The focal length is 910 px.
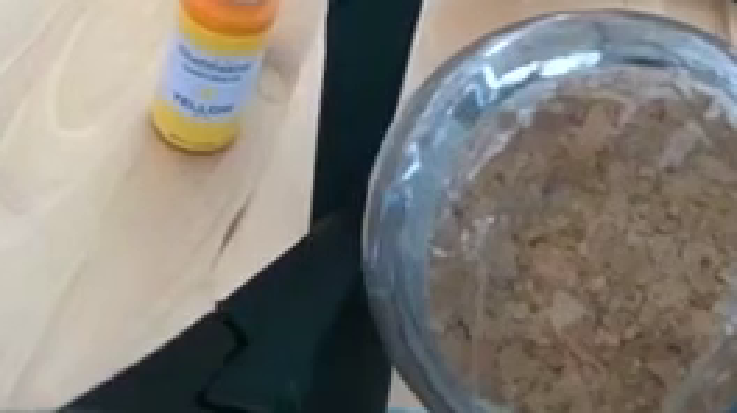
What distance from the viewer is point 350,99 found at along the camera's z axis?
0.11 m

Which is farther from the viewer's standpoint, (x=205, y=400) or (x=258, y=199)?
(x=258, y=199)

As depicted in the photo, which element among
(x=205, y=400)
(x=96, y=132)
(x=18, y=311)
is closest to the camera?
(x=205, y=400)

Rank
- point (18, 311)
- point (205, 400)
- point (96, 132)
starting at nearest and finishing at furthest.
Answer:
point (205, 400) < point (18, 311) < point (96, 132)

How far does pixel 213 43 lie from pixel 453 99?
0.822 feet

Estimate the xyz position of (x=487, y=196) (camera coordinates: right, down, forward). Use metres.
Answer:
(0.010, -0.001, 0.077)

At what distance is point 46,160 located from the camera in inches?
13.60

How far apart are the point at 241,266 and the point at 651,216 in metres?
0.28

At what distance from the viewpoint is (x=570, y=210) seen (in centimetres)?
7.7

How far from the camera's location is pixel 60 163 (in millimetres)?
347

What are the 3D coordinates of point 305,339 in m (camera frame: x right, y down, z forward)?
(-0.005, 0.010, 0.073)

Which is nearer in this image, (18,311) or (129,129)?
(18,311)

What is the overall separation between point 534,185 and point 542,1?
0.44 m

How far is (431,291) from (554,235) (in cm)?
1.1

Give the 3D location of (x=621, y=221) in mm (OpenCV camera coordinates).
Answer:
(22, 1, 76)

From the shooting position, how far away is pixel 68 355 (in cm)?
30.8

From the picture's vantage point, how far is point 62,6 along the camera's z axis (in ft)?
1.27

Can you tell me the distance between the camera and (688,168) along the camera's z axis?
74mm

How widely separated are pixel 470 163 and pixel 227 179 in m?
0.29

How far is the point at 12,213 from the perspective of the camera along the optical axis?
0.33 m

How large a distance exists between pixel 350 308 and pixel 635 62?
32 mm

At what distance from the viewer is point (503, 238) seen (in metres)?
0.08
